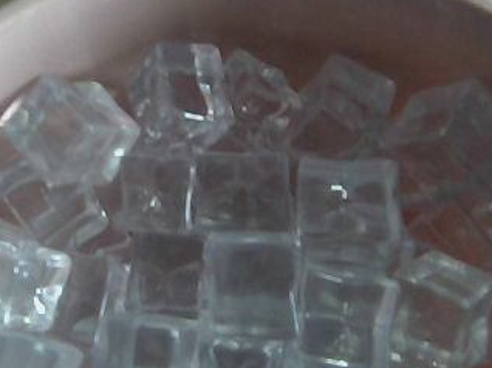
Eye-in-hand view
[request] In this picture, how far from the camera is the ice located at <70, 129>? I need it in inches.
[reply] Roughly 7.0 inches
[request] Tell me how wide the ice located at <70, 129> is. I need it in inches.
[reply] Roughly 1.2 inches
